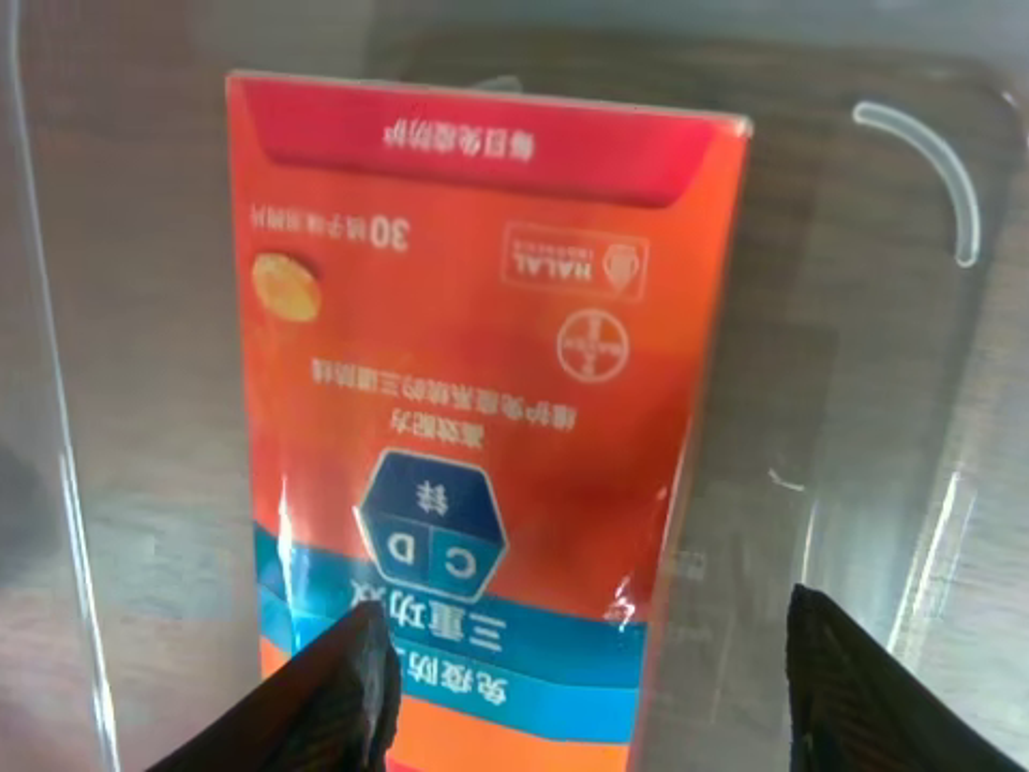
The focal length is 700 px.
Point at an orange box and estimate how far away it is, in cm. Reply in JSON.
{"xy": [483, 232], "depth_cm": 9.0}
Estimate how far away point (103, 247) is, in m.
0.16
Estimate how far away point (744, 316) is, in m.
0.13
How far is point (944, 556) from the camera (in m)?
0.13
